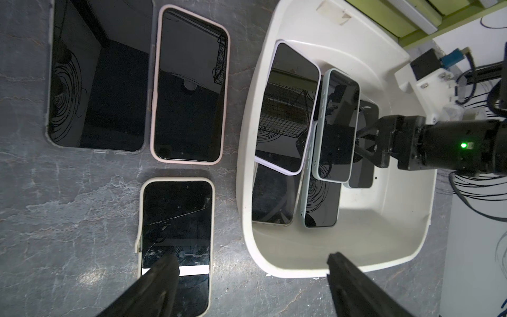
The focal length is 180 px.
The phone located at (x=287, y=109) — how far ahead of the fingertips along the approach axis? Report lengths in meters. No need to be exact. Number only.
0.16
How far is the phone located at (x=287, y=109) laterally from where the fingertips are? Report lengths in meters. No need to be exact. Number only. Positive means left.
-0.04
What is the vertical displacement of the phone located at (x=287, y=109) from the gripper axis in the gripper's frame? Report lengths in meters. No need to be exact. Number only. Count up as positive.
0.04
